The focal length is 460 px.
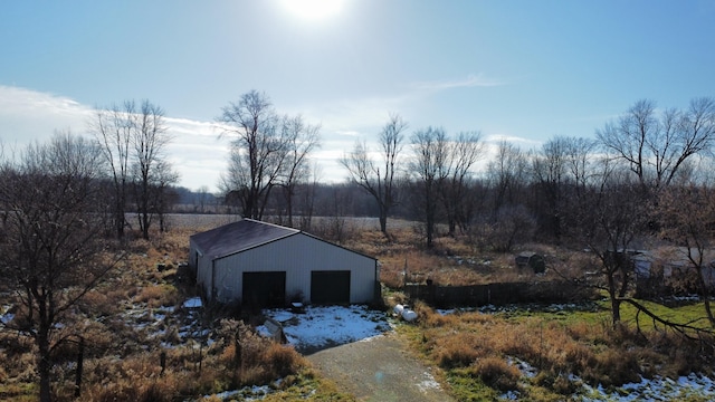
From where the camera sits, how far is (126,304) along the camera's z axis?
60.4 feet

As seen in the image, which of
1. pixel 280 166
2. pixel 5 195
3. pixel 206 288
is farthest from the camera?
pixel 280 166

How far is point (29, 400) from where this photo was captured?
32.2 feet

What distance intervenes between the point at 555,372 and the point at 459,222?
44.4 meters

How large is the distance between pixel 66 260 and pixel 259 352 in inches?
203

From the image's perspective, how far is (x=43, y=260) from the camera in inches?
380

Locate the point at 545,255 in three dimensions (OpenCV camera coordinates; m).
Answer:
(14.19, 4.08, 34.69)

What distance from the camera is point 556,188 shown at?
56031 millimetres

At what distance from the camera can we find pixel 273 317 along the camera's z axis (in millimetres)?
17016

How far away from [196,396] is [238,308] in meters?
7.52

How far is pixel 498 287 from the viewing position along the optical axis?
21.6 meters

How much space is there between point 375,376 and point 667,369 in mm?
8227

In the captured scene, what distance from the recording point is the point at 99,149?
135ft

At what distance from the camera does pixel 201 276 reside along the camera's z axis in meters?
21.6

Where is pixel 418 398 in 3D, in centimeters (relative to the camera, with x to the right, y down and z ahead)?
(142, 459, 1071)

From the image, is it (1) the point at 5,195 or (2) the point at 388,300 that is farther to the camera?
(2) the point at 388,300

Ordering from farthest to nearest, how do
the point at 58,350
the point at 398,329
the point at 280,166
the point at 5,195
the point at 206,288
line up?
the point at 280,166 > the point at 206,288 > the point at 398,329 > the point at 58,350 > the point at 5,195

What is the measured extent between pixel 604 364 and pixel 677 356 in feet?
9.12

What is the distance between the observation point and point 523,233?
4122cm

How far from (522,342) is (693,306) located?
13.4 meters

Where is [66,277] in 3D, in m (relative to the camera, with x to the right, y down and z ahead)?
(-8.79, 2.31, 13.90)

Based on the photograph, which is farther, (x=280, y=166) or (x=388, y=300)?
(x=280, y=166)
